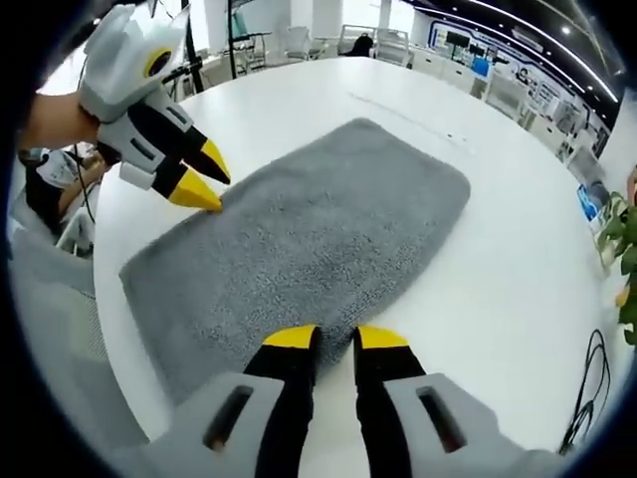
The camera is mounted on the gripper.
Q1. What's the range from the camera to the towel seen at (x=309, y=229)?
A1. The camera is 176 mm from the towel seen at (x=309, y=229).

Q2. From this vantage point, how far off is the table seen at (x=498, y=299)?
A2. It's roughly 153 mm from the lens.

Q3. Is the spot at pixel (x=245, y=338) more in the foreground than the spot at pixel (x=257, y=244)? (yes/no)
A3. yes

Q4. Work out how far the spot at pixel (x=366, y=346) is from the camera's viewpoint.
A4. Looks like 86 mm.

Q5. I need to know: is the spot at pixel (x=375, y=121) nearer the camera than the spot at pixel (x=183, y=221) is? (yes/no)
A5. no

